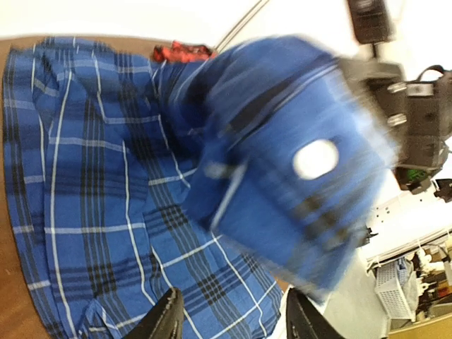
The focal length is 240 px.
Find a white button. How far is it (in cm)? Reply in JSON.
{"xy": [318, 158], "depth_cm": 8.5}
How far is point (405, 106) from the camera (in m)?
0.116
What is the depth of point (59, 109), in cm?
28.6
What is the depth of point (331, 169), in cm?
8.5
